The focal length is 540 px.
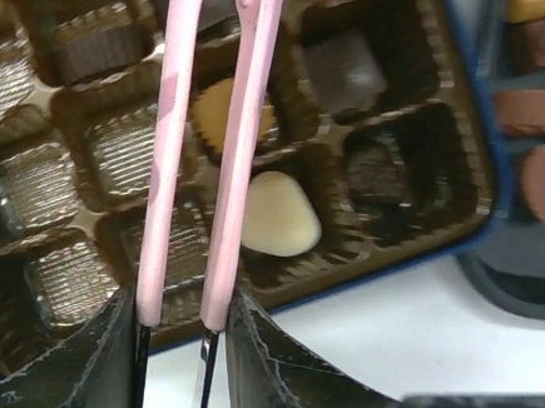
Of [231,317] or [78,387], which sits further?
[231,317]

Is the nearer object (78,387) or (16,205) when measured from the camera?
(78,387)

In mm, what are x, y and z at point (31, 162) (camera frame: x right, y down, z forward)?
(-97, -17, 207)

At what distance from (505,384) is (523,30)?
0.150 metres

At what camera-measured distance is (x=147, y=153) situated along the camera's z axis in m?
0.215

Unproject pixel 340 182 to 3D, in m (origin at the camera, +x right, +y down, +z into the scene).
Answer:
(0.022, -0.007, 0.195)

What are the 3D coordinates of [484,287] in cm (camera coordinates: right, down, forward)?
(8.1, 3.3, 22.5)

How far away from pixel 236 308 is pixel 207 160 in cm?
8.2

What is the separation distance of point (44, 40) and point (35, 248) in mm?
78

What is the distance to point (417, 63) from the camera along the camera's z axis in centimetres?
20.0

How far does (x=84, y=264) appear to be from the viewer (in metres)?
0.208

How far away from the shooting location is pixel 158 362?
22.3 cm

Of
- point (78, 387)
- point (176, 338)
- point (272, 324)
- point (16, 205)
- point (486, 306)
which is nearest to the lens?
point (78, 387)

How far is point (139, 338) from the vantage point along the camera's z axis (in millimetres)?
129

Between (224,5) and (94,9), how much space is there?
0.161 ft

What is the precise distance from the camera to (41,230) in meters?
0.206

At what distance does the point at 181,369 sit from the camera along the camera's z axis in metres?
0.225

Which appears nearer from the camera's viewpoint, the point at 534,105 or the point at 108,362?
the point at 108,362

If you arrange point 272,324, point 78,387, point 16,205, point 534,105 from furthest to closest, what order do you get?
point 534,105
point 16,205
point 272,324
point 78,387

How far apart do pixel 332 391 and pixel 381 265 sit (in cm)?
11.2

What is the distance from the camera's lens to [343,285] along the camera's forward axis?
18.5cm

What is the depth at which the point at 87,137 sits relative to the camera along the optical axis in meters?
0.207

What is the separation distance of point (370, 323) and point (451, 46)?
0.116 meters
